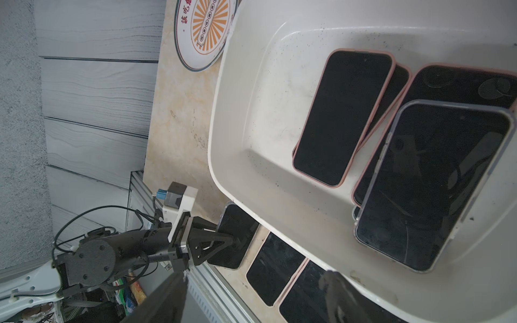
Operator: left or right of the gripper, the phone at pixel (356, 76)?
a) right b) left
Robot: a) right
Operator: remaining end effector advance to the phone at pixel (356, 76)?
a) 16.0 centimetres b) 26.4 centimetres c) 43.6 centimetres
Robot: a) 16.0 centimetres
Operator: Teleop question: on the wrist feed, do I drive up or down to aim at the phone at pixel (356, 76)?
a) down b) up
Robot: b) up
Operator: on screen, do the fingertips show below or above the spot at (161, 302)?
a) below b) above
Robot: b) above
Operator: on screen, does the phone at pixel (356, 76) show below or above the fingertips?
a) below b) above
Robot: b) above
